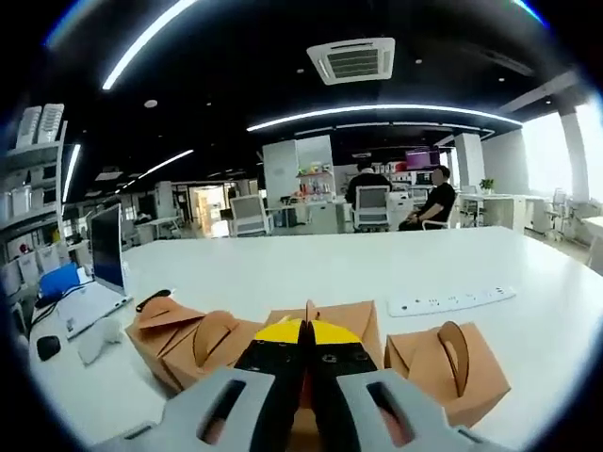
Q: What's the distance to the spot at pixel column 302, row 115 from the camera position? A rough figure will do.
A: 337 cm.
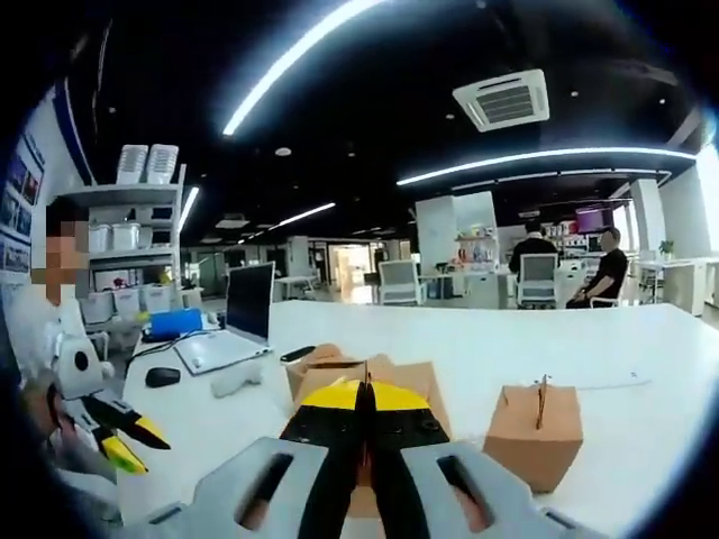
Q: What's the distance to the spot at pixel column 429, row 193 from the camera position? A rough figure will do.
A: 491 cm.
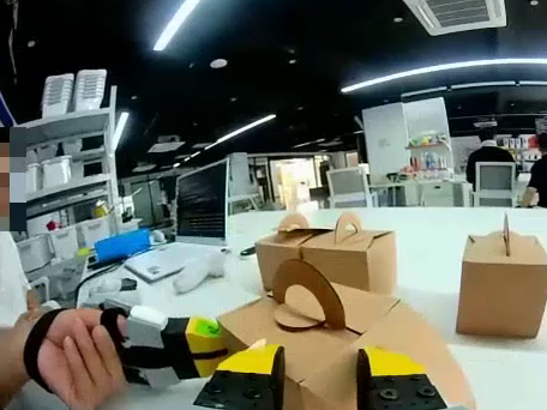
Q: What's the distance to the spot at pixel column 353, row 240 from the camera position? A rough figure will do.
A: 31 cm.
